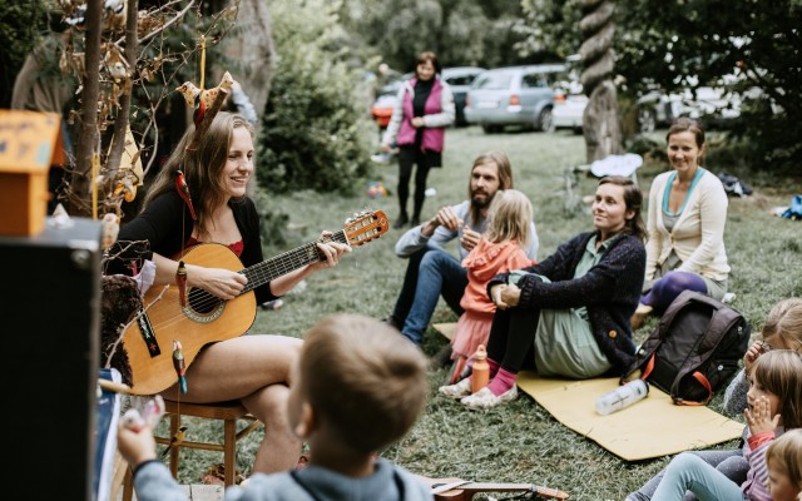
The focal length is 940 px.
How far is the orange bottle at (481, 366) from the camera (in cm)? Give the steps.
Edge pixels: (480, 344), (478, 391)
Real span ≈ 23.3 cm
Apparent span = √((480 - 478)² + (391 - 344)²) = 47 px
Depth = focal length · real span / apparent span = 940 · 23.3 / 47 = 466.0 cm
